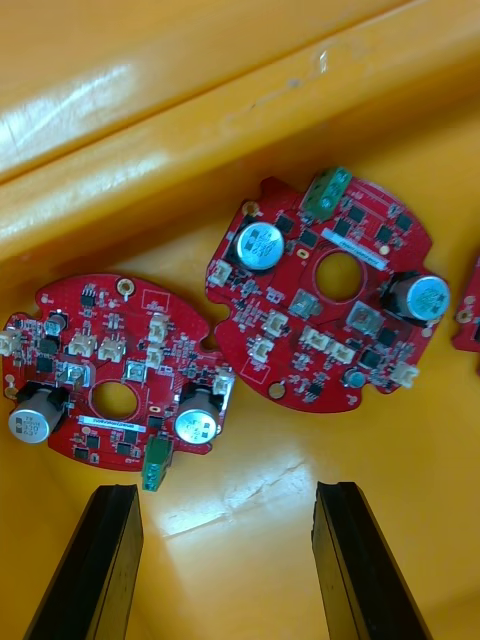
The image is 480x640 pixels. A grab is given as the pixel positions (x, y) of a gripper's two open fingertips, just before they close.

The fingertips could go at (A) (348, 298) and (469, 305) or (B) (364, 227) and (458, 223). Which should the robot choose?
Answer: A

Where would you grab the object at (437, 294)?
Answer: [[363, 300], [455, 297]]

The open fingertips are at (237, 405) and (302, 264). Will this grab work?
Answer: No

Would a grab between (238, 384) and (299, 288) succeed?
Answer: Yes

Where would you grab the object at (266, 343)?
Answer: [[229, 392], [306, 277]]

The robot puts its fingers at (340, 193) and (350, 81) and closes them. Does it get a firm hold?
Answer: No

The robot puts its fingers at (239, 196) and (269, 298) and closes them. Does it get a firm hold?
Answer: Yes

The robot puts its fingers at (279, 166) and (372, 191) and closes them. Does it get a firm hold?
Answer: Yes

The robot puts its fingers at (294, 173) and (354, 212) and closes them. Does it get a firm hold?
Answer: Yes

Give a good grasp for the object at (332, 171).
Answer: [[284, 175], [359, 213]]

